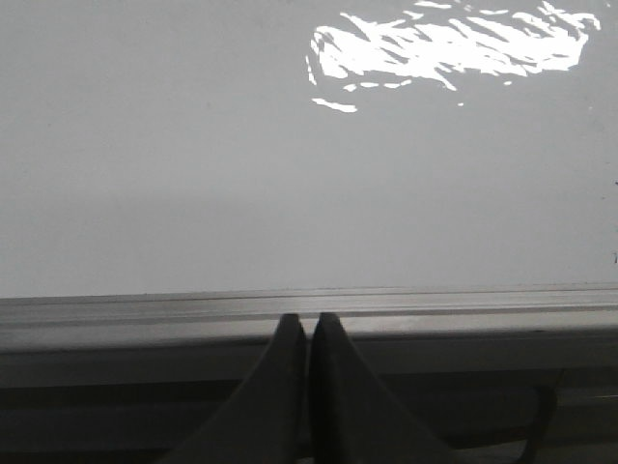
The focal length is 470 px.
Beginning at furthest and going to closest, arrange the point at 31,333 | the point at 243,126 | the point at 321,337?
the point at 243,126
the point at 31,333
the point at 321,337

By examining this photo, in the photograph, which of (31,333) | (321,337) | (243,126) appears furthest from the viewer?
(243,126)

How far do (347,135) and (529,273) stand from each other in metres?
0.089

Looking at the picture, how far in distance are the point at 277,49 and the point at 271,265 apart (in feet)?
0.274

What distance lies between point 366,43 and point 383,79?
0.054 feet

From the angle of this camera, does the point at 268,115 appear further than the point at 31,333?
Yes

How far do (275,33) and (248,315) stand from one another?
4.25 inches

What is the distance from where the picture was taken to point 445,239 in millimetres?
186

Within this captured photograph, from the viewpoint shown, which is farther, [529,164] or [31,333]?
[529,164]

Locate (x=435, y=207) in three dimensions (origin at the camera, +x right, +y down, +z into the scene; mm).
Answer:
(50, -2, 187)

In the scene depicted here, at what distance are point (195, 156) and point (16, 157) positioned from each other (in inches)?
2.47

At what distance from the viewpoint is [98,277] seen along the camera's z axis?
171 mm

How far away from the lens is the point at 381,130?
7.44 inches

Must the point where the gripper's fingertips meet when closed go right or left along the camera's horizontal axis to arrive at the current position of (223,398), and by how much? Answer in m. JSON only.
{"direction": "left", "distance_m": 0.031}

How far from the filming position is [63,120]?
0.579ft

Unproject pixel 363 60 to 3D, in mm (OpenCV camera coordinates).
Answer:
(22, -61, 191)

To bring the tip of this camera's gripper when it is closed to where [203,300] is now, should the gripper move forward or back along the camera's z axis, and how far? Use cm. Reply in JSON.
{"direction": "forward", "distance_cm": 5.5}

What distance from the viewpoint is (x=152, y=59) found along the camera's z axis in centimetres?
18.1

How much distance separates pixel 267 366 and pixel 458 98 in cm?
14.6

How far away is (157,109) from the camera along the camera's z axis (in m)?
0.180

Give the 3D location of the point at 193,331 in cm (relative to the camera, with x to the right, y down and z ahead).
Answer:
(-4.1, 4.1, 16.7)

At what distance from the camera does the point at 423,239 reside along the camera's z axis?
18.5 cm

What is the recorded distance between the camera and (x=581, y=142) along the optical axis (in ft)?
0.640

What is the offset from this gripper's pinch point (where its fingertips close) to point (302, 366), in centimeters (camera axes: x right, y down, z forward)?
(-0.1, -0.4, -2.6)

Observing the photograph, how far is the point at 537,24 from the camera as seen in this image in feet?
0.655

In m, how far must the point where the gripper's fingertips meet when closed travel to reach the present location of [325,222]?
0.073
